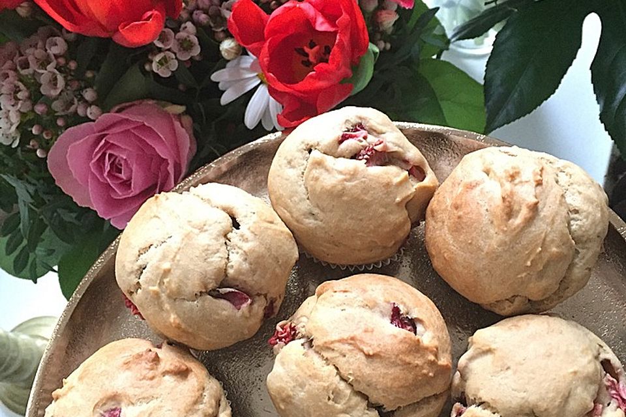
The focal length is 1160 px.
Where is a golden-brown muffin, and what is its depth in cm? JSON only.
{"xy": [516, 229], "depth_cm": 45.5}
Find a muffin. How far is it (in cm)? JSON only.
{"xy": [205, 264], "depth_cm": 45.5}
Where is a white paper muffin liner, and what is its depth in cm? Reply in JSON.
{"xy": [361, 266], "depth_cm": 49.9}
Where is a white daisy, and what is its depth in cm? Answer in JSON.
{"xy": [243, 84], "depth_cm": 49.7}
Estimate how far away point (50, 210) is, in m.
0.52
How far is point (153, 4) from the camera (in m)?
0.46
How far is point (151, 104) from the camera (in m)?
0.49
